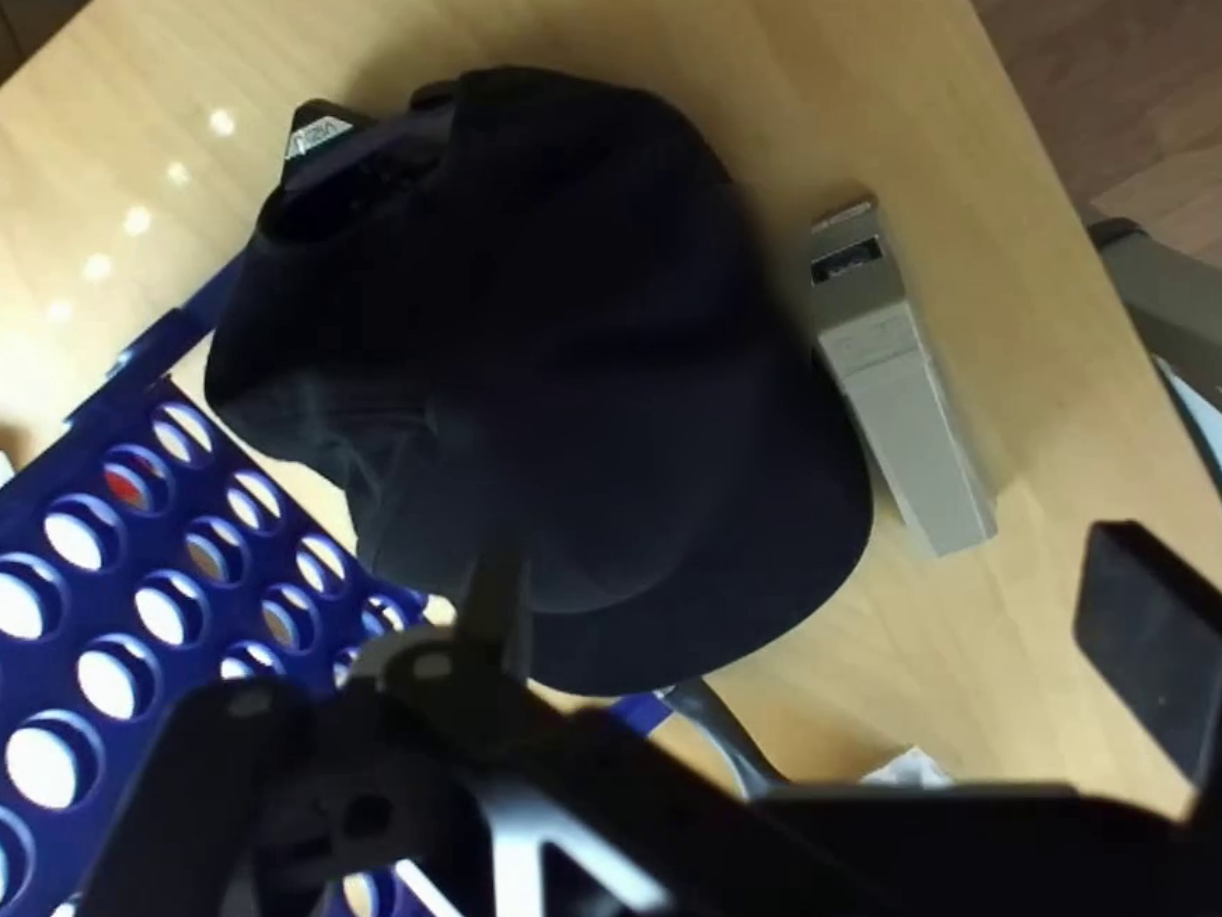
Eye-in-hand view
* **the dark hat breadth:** 17cm
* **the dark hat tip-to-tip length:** 27cm
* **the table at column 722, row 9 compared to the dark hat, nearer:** the dark hat
